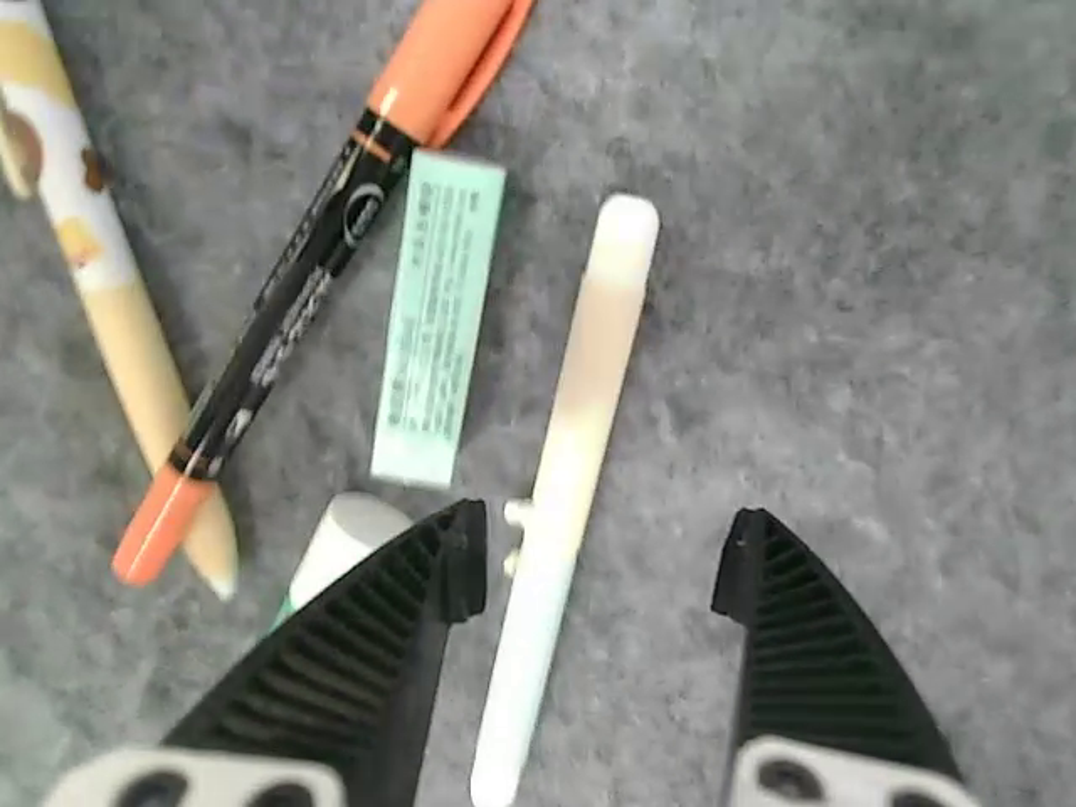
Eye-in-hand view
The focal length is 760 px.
Query: I need the width of the mint eraser. (Unit: cm) Tell me briefly.
Result: Around 1.6 cm, I'd say.
Query: Please report the distance between the lens and the mint eraser. (Unit: cm) Tell me briefly.
Result: Maybe 13.9 cm.
Query: For the log: distance between the white pen at x=570, y=439 and the mint eraser at x=437, y=321? (Unit: cm) Answer in a sentence.
Result: I get 3.4 cm.
Query: Can you tell how far the white pen is from the camera? (Unit: cm) Tell me briefly.
Result: About 14.8 cm from the camera.
